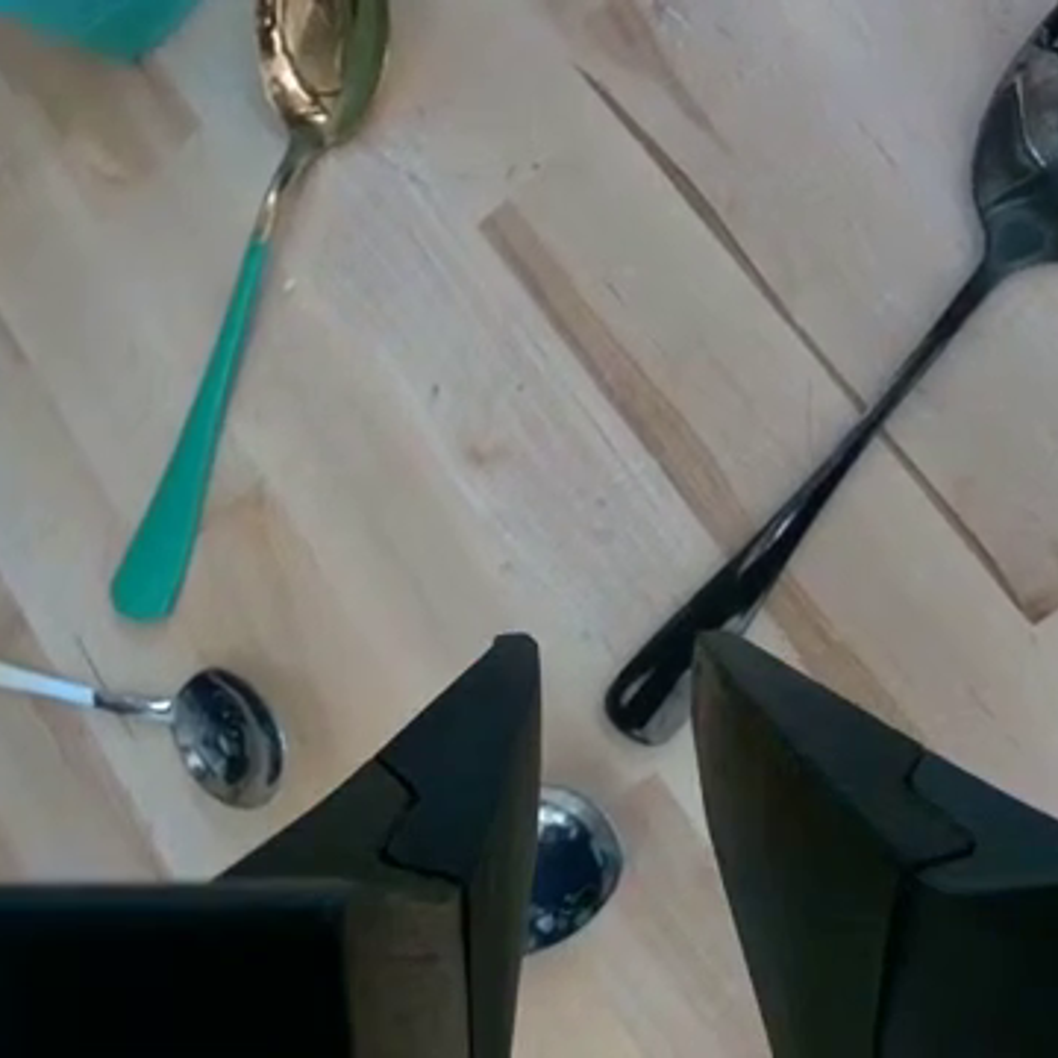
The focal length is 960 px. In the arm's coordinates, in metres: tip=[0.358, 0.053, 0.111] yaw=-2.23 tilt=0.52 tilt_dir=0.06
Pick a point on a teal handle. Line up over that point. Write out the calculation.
Teal handle: at (245, 295)
Spot straight below the gripper: (770, 616)
Offset right in the image ≈ -0.137 m
Offset up in the image ≈ 0.084 m
Image right, in the arm's axes = (cos(yaw), sin(yaw)) = (cos(-2.23), sin(-2.23)) = (-0.612, -0.790)
Image up, in the arm's axes = (-sin(yaw), cos(yaw)) = (0.790, -0.612)
Move = offset right × image right + offset up × image up = -0.137 × (-0.612, -0.790) + 0.084 × (0.790, -0.612) = (0.150, 0.057) m
New position = tip + move = (0.358, 0.053) + (0.150, 0.057) = (0.508, 0.110) m
Distance to move = √(0.150² + 0.057²) = 0.160 m
Lined up already (within 0.02 m)? 0.160 ≥ 0.02, so no
